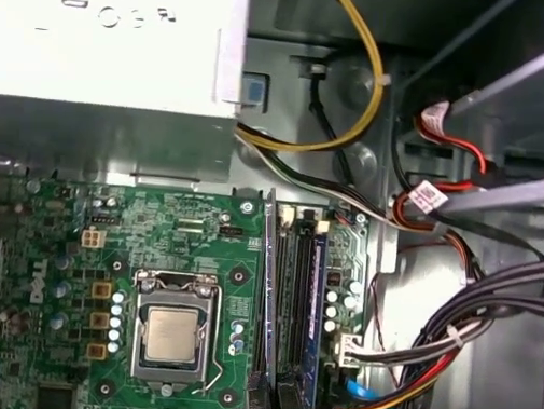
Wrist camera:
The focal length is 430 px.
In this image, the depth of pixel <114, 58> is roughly 12.6 centimetres.
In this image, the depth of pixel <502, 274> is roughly 22.1 centimetres.
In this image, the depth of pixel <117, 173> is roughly 26.8 centimetres.
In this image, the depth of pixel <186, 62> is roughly 12.8 centimetres.
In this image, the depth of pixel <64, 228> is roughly 25.4 centimetres.
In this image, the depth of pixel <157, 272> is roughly 25.7 centimetres.
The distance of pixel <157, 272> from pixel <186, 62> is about 16.0 centimetres.
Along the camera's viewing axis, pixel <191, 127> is 14.5 centimetres out.
